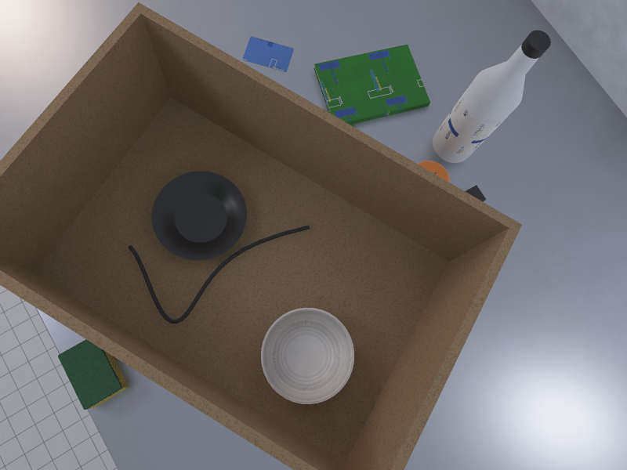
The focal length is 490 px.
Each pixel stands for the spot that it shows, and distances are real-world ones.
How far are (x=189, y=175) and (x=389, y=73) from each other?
420mm

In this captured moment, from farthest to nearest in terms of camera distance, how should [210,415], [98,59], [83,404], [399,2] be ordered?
1. [399,2]
2. [83,404]
3. [98,59]
4. [210,415]

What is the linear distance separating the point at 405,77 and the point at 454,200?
368mm

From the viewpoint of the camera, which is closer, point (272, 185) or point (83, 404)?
point (83, 404)

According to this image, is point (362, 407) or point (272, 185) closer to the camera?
point (362, 407)

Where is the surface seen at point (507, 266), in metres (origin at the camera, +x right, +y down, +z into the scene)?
(0.340, 0.056, 0.854)

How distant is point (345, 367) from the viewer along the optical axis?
75.4 centimetres

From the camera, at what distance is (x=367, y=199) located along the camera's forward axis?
79.9 centimetres

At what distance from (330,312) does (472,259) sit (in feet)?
0.790

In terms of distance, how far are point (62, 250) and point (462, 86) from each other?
2.543ft

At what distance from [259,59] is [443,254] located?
1.618ft

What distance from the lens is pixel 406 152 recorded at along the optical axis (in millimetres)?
893

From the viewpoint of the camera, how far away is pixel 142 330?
767 millimetres

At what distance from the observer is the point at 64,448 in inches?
55.80

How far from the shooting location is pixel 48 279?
775 millimetres

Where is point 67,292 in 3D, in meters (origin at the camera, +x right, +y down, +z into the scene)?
(-0.390, 0.091, 0.771)

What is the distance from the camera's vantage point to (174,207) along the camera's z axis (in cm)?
81.7

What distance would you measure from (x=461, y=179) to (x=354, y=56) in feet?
1.008

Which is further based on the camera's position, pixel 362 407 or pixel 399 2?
pixel 399 2

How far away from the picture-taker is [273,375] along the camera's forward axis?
745mm

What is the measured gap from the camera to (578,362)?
822 mm

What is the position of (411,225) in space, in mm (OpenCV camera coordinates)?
(160, -16, 794)

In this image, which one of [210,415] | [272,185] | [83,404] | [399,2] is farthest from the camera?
[399,2]
